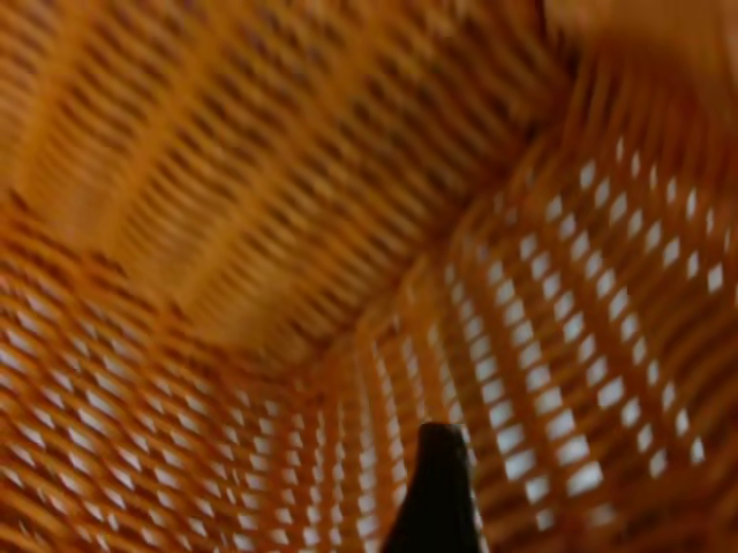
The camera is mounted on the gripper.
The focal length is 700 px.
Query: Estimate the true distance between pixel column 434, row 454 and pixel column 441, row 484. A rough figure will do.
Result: About 0.01 m.
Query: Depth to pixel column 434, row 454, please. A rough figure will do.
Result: About 0.11 m.
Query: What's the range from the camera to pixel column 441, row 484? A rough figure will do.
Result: About 0.10 m.
